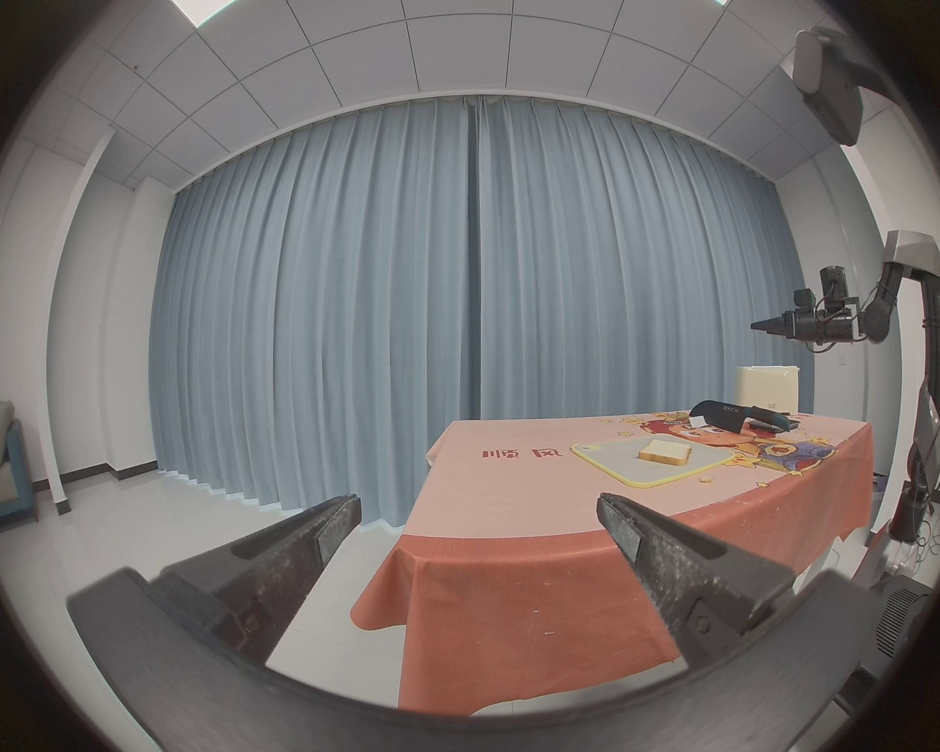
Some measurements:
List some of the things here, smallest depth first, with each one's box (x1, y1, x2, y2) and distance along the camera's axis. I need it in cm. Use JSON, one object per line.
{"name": "slice of bread", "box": [638, 439, 692, 466], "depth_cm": 32.4}
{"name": "yellow-edged cutting board", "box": [571, 435, 733, 488], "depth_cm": 37.3}
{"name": "blue curtain", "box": [150, 98, 812, 525], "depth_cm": 129.9}

